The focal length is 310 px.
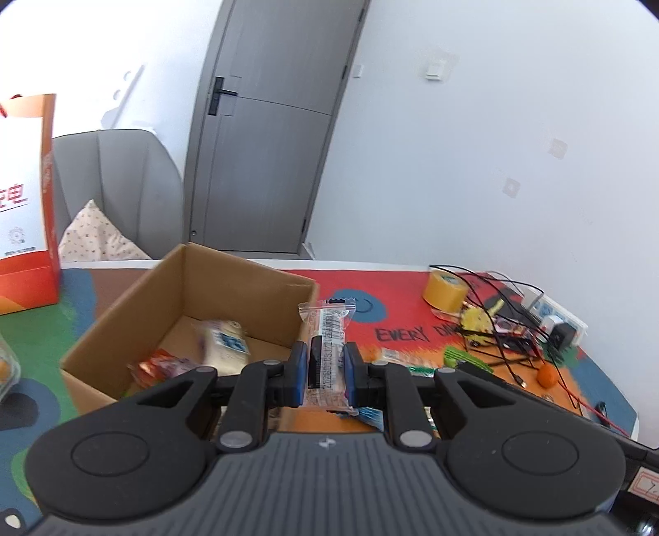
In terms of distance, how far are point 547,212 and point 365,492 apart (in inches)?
34.94

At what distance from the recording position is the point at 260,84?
1.484m

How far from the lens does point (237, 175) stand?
5.718 feet

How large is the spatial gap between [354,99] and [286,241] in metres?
1.064

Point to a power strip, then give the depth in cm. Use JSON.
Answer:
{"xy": [552, 316], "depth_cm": 53.7}

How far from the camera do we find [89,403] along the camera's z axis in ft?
0.451

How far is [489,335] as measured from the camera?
18.54 inches

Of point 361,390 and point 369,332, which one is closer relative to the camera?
point 361,390

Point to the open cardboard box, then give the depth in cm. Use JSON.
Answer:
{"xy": [136, 305], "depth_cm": 22.7}

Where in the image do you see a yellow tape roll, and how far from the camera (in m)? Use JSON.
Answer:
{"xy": [445, 291], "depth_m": 0.519}

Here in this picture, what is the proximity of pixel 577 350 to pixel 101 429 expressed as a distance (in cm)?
83.3

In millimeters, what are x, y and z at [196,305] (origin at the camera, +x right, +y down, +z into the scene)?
(-150, 33, 334)

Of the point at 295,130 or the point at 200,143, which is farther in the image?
the point at 295,130

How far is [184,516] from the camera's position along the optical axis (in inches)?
1.38

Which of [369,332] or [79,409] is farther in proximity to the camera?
[369,332]

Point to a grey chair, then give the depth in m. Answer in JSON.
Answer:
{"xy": [115, 186], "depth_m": 0.675}

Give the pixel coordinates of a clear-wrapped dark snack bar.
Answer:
(328,330)

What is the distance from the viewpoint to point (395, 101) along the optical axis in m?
1.246

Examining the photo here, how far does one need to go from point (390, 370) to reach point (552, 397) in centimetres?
47.7

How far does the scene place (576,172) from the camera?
0.568m

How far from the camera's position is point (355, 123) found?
1559 millimetres

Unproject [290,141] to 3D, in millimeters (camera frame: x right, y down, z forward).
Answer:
(-217, -832, 1752)
